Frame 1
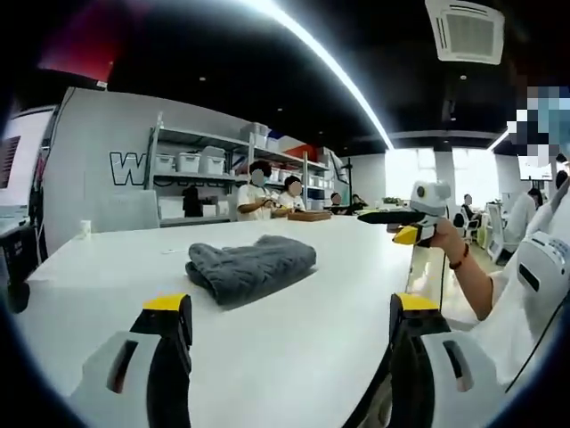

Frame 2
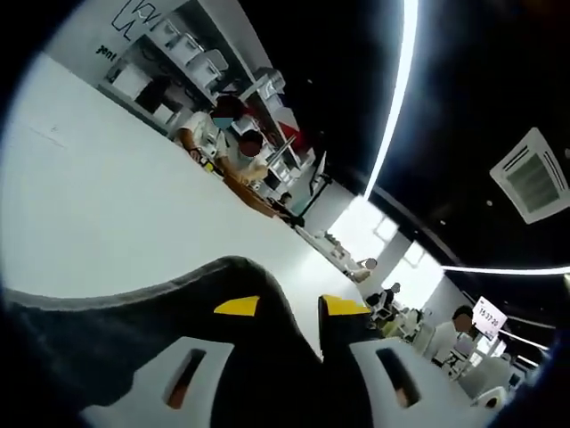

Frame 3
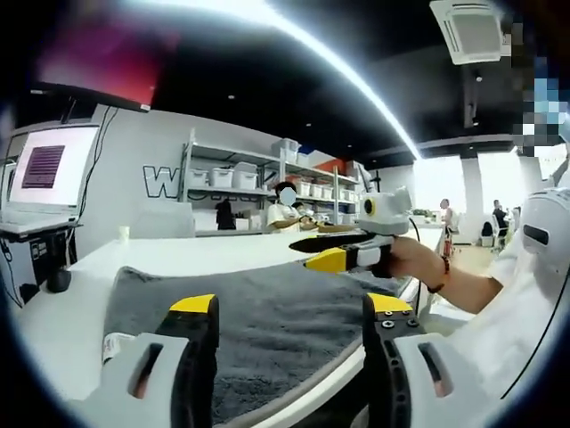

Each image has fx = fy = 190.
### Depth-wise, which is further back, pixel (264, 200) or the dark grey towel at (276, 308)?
pixel (264, 200)

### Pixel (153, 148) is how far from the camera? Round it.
2.1 m

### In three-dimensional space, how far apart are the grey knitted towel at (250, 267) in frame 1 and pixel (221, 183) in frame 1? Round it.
3.1 m

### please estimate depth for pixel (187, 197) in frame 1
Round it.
2.4 m

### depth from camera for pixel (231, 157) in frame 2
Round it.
1.6 m

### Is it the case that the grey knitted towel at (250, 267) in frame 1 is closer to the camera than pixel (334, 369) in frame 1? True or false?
false

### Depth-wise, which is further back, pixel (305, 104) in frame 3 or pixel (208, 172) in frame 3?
pixel (305, 104) in frame 3

